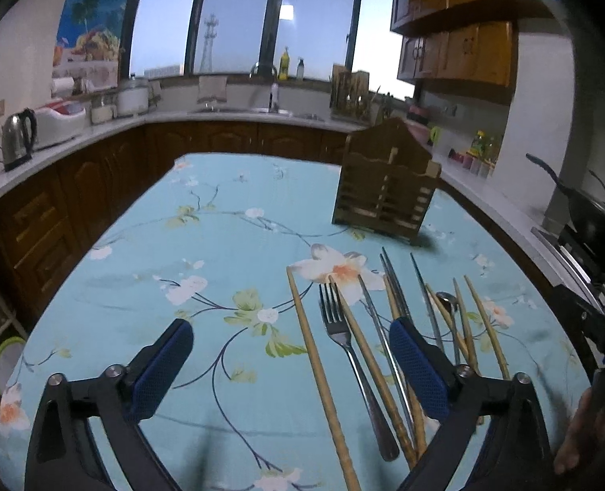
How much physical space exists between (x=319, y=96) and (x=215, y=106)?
2.561 feet

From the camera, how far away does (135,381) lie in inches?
2.22

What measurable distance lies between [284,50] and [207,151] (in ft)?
3.656

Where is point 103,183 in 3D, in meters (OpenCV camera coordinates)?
(-0.948, -0.309, 0.864)

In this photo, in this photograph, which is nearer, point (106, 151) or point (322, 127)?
point (106, 151)

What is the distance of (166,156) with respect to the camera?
1244 millimetres

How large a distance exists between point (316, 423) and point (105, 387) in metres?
0.145

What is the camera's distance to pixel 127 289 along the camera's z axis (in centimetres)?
20.6

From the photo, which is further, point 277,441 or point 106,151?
point 106,151

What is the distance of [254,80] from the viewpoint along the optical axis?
4.884ft

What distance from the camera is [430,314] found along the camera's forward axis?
249 millimetres

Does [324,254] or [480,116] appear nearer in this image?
[324,254]

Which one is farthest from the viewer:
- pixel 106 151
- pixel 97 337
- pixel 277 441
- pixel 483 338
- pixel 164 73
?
pixel 164 73

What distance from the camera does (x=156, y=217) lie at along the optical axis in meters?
0.326

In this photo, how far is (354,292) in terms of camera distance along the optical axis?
264mm

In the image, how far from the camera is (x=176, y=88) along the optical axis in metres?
1.451

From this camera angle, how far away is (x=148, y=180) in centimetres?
130.2

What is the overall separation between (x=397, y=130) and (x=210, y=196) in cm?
33.6

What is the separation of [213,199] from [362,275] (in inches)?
10.76

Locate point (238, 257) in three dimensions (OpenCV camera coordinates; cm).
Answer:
(-7.6, 1.3, 28.2)

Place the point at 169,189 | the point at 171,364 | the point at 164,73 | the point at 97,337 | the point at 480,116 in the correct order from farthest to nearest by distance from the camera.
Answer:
the point at 164,73
the point at 480,116
the point at 169,189
the point at 97,337
the point at 171,364

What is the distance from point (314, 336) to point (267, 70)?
1.884 meters

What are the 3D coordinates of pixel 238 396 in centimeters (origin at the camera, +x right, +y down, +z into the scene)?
(-4.5, 11.0, 15.0)
